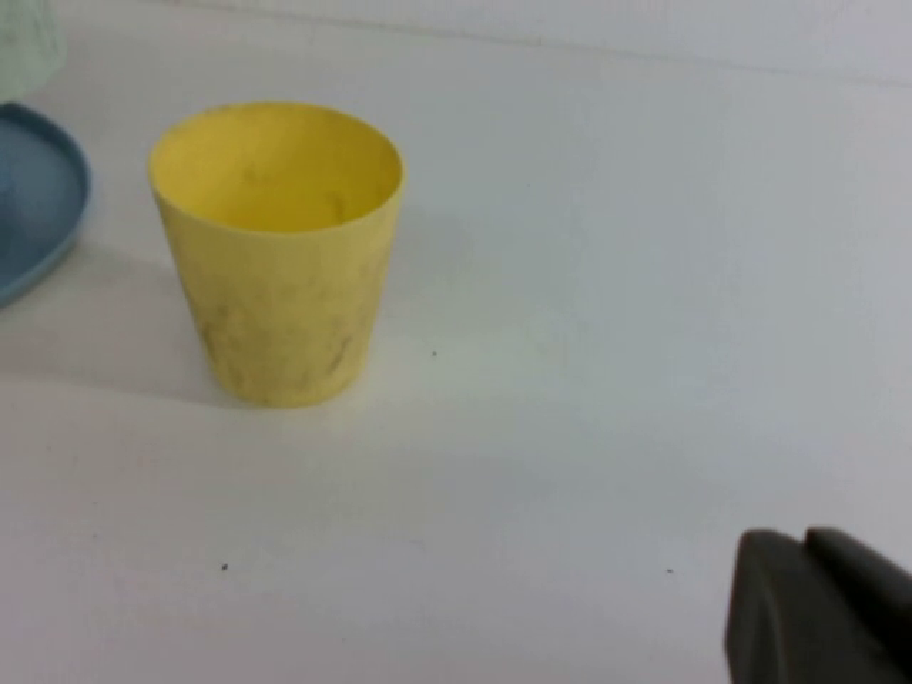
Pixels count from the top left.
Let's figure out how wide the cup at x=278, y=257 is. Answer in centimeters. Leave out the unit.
7.1
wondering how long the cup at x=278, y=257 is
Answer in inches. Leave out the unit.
4.1
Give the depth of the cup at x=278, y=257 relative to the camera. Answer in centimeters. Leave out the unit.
24.8
